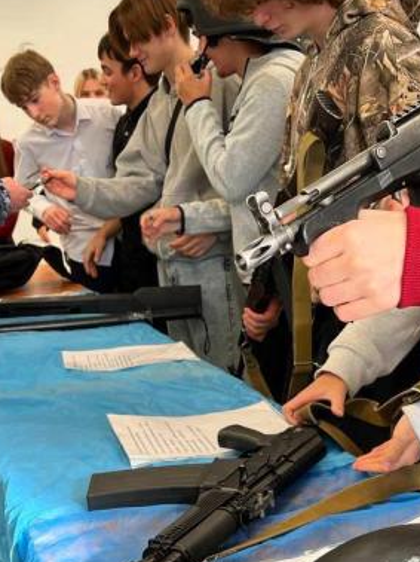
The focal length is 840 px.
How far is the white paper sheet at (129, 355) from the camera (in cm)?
207.4
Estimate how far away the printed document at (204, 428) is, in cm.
146.8
